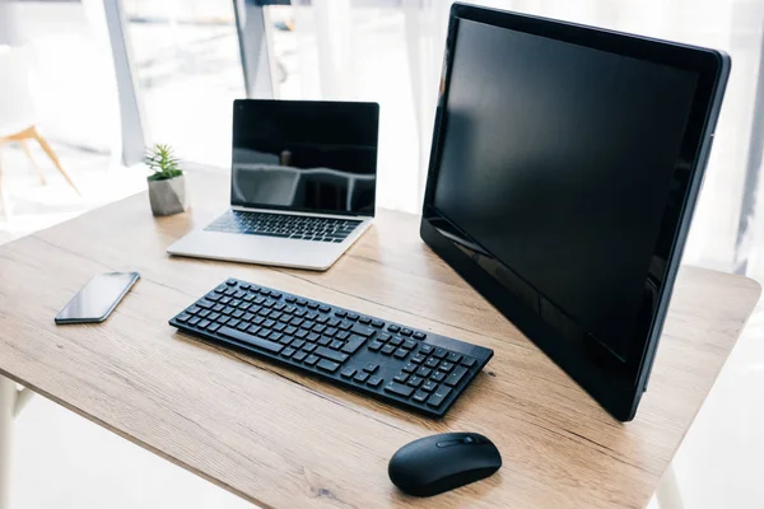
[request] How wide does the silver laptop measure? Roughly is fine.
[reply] 28 centimetres
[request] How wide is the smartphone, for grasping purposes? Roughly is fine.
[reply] 6 centimetres
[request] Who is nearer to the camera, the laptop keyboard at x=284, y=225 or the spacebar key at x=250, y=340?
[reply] the spacebar key
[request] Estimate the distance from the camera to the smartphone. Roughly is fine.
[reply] 157 centimetres
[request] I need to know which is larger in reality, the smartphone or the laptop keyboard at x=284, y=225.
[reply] the laptop keyboard
